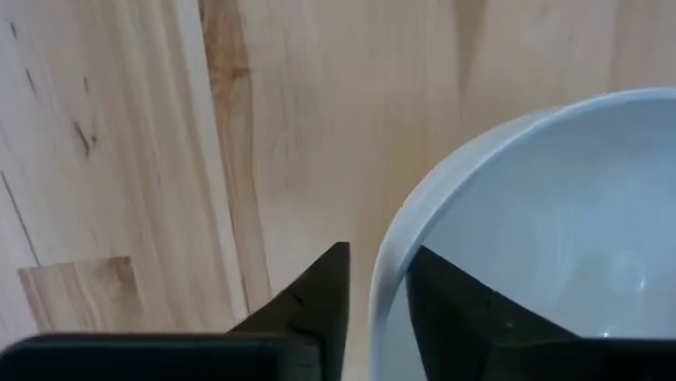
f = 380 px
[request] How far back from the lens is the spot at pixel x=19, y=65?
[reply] About 141 millimeters from the camera.
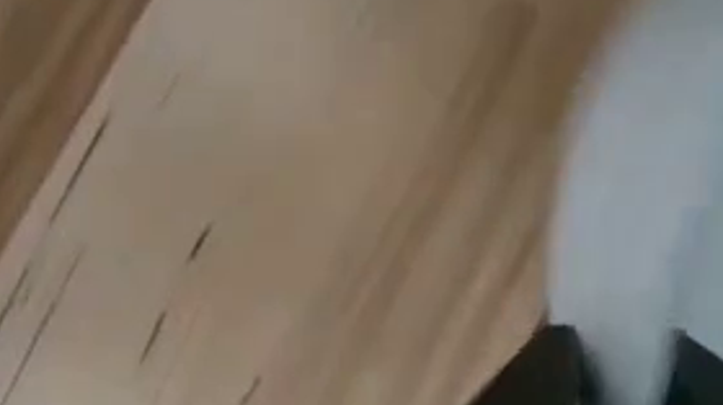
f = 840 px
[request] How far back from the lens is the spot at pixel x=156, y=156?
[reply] About 143 millimeters from the camera.
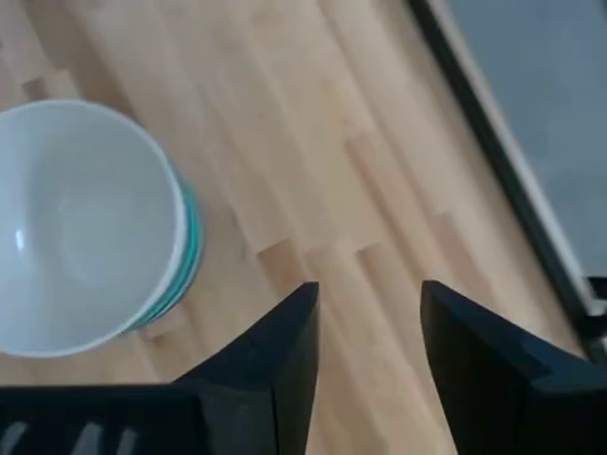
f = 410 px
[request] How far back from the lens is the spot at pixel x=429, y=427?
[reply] About 418 millimeters from the camera.
